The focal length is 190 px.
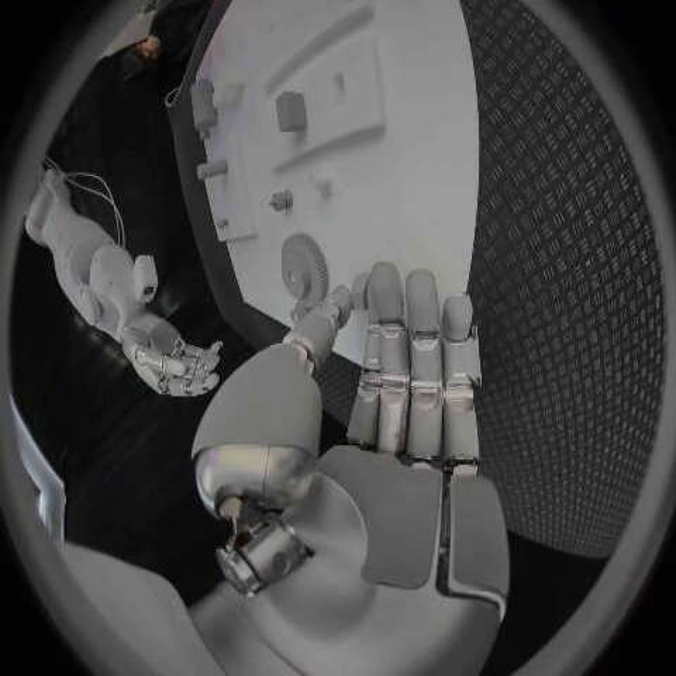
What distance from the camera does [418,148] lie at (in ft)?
0.267

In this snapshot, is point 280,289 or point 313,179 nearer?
point 313,179

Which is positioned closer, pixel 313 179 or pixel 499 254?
pixel 499 254

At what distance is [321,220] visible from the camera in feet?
0.488

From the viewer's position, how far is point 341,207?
13.2 cm

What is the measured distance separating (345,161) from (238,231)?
19.3 centimetres

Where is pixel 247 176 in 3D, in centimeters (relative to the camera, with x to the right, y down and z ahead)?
(-11.1, -15.3, 17.8)

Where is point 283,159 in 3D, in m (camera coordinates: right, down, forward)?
(-0.051, -0.127, 0.137)

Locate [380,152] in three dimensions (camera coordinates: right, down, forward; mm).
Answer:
(24, -92, 95)

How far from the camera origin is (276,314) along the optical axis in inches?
11.39

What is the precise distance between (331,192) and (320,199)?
0.013 meters

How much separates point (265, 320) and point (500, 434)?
0.364 metres

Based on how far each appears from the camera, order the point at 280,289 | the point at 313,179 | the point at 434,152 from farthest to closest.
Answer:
1. the point at 280,289
2. the point at 313,179
3. the point at 434,152

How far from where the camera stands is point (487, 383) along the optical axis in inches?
4.55

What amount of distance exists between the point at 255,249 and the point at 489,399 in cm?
30.0

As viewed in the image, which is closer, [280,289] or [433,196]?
[433,196]

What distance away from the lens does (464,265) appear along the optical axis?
0.317 feet

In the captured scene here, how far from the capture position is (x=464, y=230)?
0.088 metres

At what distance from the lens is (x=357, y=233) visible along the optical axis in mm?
134

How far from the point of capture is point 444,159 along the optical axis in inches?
3.01

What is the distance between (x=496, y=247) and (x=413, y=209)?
5.2cm

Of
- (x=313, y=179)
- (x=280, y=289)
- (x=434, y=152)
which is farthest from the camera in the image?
(x=280, y=289)

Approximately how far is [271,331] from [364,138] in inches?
11.89
